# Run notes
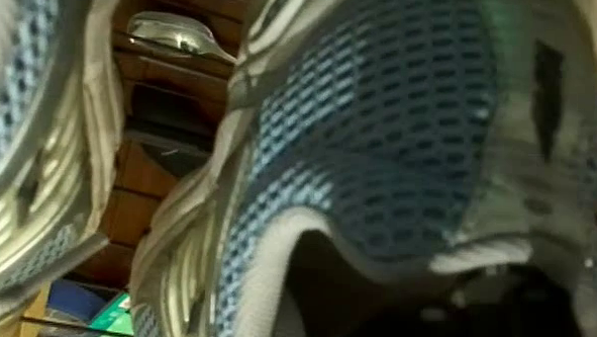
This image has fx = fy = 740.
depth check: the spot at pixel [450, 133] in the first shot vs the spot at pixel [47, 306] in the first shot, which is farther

spot at pixel [47, 306] in the first shot

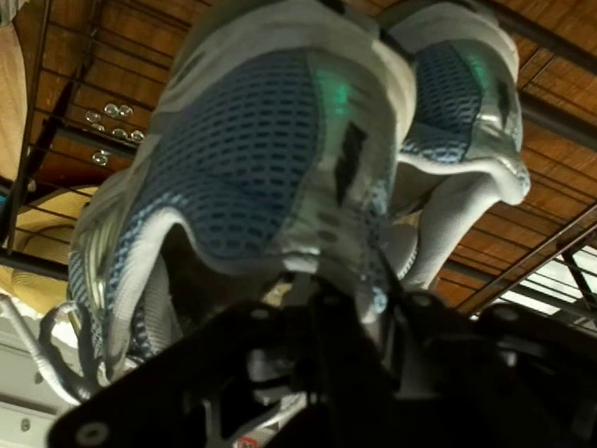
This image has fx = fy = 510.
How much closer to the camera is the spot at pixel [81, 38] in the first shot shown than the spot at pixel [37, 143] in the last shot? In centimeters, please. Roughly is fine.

35

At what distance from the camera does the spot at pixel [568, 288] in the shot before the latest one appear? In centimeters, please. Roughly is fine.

13

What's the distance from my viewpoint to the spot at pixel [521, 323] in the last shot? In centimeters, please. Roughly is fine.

12

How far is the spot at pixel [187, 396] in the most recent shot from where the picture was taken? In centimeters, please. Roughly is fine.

9

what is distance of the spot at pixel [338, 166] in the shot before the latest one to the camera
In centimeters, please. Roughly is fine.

14

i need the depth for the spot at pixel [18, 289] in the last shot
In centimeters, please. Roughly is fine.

77

